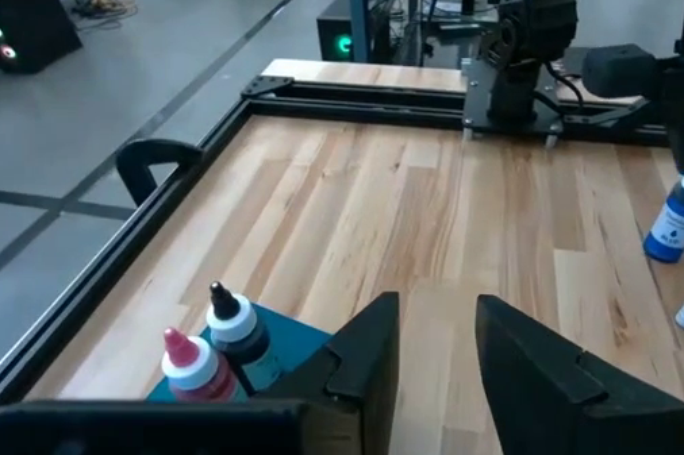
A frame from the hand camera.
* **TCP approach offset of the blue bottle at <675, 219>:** 27.3 cm.
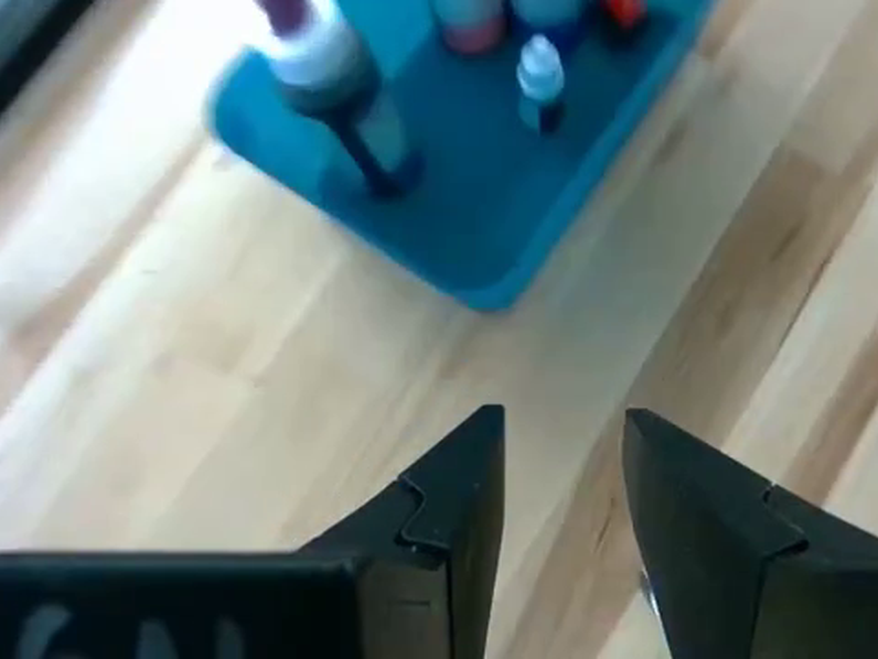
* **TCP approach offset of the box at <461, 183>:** 17.7 cm.
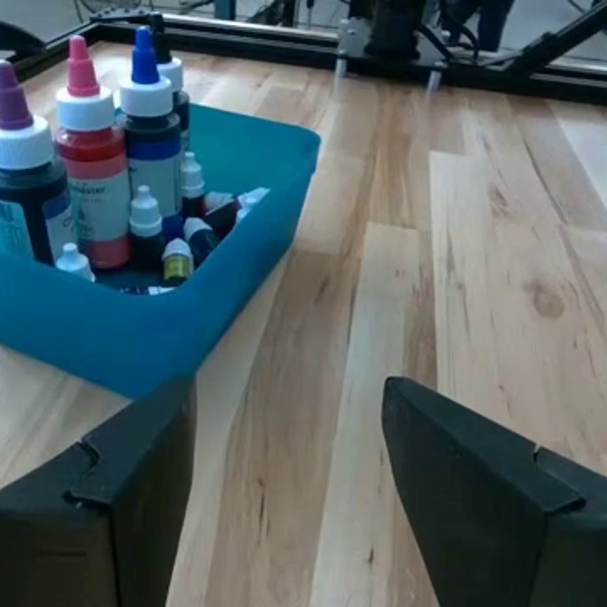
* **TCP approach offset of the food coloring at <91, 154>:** 17.8 cm.
